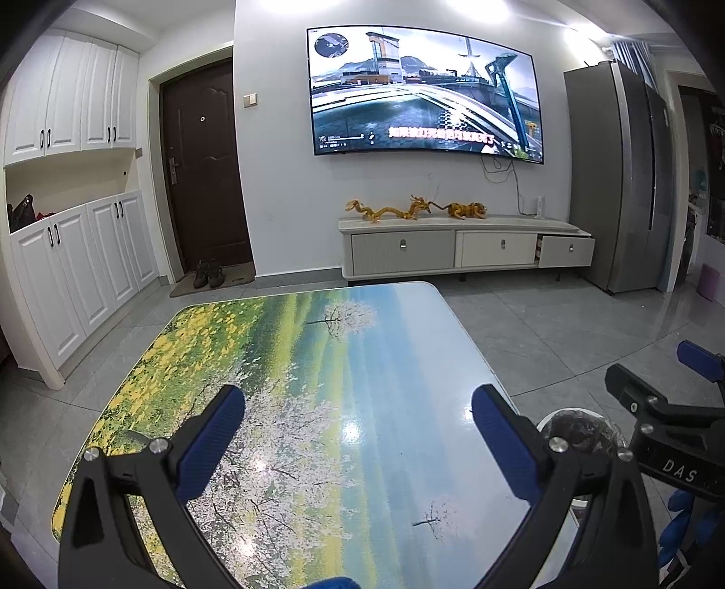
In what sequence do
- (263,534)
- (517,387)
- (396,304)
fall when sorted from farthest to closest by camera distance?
(517,387) → (396,304) → (263,534)

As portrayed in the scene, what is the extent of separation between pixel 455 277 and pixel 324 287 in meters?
0.848

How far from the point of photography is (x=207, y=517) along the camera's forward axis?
0.559 feet

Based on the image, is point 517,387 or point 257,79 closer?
point 517,387

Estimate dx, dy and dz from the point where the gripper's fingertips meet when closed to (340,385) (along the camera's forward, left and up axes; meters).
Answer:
(0.203, 0.022, -0.064)

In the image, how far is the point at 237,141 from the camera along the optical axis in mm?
1368

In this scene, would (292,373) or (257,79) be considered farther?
(257,79)

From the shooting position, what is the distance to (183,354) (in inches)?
15.98

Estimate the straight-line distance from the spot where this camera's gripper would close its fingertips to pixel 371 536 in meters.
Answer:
0.154

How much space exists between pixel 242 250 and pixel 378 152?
4.841ft

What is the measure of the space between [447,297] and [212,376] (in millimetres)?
1356

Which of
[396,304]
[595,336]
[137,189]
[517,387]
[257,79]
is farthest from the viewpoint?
[137,189]

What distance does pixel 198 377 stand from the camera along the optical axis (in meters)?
0.354

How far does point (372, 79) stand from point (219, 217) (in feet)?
5.511

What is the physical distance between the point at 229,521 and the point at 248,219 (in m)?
1.718

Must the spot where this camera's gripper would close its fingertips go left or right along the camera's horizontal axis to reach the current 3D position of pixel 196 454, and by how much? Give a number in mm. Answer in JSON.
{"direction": "left", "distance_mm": 49}

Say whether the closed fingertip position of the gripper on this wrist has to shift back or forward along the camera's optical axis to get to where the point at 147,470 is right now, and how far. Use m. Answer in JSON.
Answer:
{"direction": "back", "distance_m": 0.082}

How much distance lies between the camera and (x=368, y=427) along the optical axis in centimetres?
27.3

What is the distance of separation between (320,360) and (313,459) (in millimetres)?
158

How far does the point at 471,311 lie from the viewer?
4.447ft

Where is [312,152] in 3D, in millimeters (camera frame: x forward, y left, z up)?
(1435, 269, 892)

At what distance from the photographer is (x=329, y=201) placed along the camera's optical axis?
5.191ft

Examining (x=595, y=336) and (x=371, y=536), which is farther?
(x=595, y=336)

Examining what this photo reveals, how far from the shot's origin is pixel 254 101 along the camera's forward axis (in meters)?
1.253

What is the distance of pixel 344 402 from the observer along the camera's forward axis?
0.308 metres

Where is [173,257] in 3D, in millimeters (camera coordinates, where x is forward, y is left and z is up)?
(2136, 1714, 442)

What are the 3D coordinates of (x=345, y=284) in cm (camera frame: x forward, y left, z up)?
(171.5, 8.0, 13.0)
